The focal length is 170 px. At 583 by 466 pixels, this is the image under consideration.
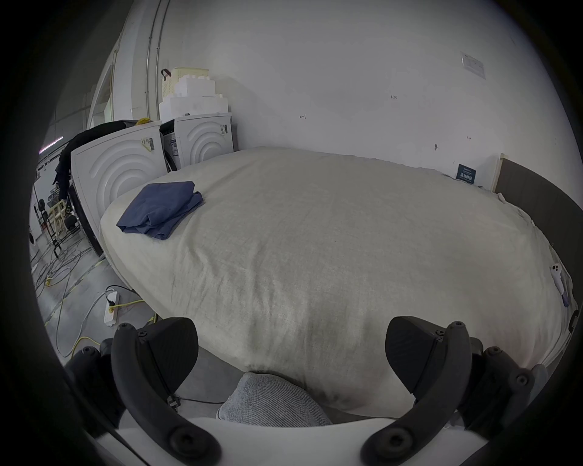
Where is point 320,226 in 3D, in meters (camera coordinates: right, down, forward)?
(0.049, -0.012, 0.296)

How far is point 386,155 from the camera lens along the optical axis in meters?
0.995

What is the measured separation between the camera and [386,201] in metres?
0.384

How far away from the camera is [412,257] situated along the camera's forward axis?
0.225 metres

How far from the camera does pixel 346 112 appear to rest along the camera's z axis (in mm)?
945

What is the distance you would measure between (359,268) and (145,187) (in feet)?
1.837

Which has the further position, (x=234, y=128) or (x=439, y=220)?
(x=234, y=128)

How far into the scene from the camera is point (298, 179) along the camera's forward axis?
504 millimetres

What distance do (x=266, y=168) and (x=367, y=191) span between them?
1.265ft

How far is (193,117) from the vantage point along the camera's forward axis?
0.829 meters

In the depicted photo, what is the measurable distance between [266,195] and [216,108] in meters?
1.211

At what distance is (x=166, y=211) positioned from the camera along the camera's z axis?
0.288 m

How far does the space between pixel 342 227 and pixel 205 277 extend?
0.232 meters

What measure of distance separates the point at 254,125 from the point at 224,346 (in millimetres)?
1518

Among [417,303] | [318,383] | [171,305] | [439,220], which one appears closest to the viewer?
[318,383]

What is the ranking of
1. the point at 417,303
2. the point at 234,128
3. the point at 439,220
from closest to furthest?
the point at 417,303 < the point at 439,220 < the point at 234,128

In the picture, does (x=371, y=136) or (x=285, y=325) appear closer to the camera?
(x=285, y=325)

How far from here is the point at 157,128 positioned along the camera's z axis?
2.118 ft

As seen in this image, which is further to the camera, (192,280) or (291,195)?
(291,195)

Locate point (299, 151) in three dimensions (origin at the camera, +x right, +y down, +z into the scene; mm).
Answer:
(50, -547, 1058)

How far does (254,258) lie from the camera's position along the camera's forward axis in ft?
0.767

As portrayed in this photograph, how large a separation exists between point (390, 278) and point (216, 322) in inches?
8.89

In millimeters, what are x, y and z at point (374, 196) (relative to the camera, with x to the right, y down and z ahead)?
(213, -97, 408)
